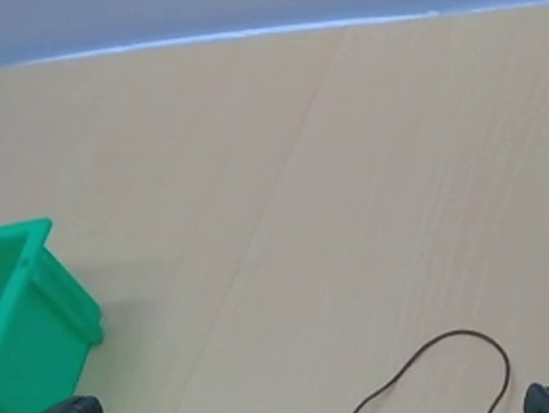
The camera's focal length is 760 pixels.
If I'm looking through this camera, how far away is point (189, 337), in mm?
Roughly 459 mm from the viewpoint.

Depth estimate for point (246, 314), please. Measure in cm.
Close to 45 cm.

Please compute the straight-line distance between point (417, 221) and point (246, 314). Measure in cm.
Close to 12 cm.

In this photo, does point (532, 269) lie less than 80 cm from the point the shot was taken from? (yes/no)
Yes.

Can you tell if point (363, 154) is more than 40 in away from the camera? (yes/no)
No.

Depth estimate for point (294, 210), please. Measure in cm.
I'd say 50 cm.

